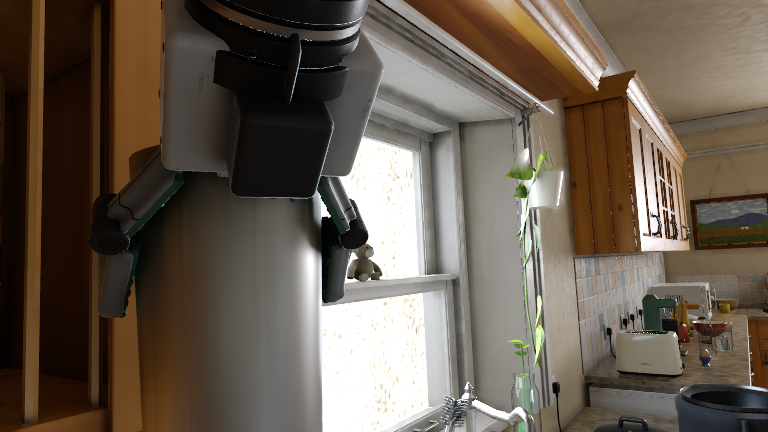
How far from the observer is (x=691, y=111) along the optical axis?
4.846m

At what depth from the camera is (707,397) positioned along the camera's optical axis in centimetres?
161.8

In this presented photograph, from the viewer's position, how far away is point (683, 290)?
413.6 cm

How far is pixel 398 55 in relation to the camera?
133.8cm

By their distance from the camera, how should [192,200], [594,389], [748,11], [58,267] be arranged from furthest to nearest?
[748,11] → [594,389] → [58,267] → [192,200]

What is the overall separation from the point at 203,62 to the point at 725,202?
5905 mm

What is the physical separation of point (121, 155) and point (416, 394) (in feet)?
12.261

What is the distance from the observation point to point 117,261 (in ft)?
0.777

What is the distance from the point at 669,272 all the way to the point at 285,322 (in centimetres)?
585.1

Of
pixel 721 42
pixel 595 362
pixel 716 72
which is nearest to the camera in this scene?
pixel 595 362

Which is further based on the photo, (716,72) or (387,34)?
(716,72)

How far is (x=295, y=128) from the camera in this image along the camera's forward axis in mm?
175

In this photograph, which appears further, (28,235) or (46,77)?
(46,77)

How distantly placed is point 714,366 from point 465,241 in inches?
61.21

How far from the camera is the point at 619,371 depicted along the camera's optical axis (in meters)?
2.455

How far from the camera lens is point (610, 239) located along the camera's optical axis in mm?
2447

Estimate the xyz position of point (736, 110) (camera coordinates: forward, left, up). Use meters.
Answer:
(4.883, -3.317, 0.993)

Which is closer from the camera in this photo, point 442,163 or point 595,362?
point 442,163

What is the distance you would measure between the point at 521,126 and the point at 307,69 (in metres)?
1.974

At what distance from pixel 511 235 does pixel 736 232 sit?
418.0 centimetres

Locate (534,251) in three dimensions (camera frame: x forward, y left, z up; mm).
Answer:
(2009, -583, -137)

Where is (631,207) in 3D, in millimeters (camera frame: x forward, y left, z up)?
(2403, -1146, 39)

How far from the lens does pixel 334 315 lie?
3163mm
